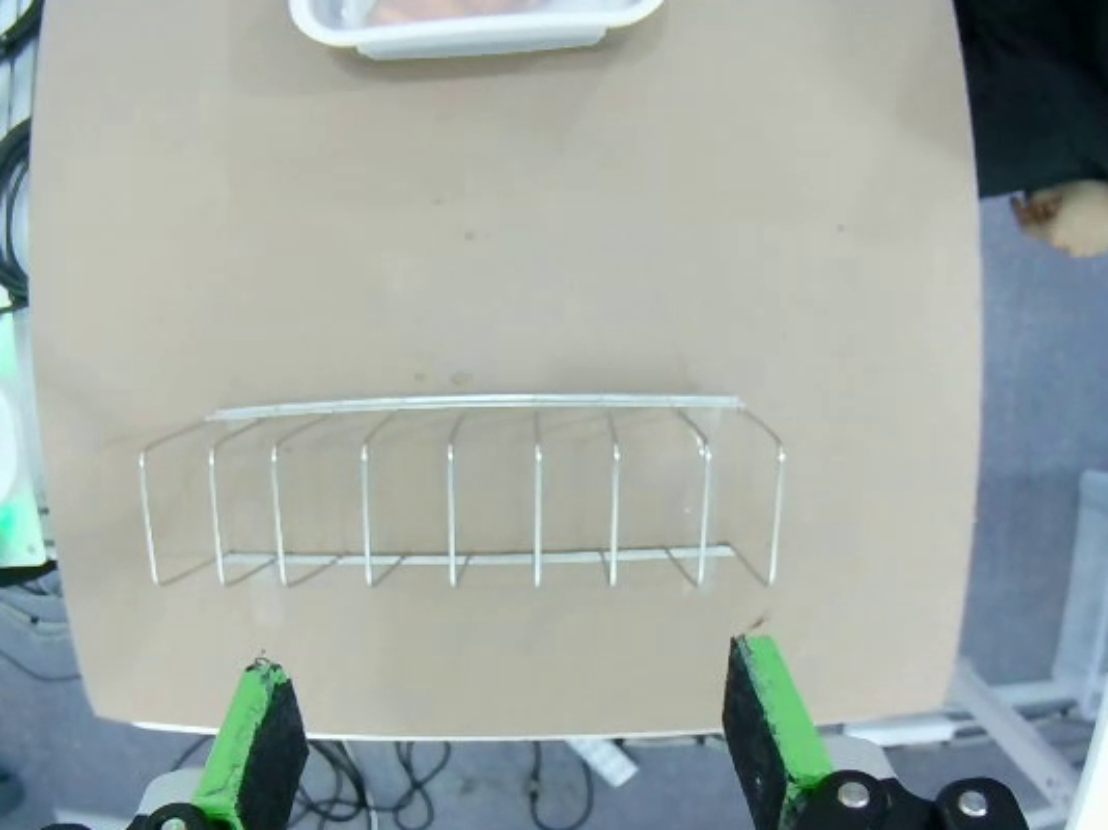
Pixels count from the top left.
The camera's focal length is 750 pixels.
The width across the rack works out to 107 millimeters.
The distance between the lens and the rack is 412 millimeters.
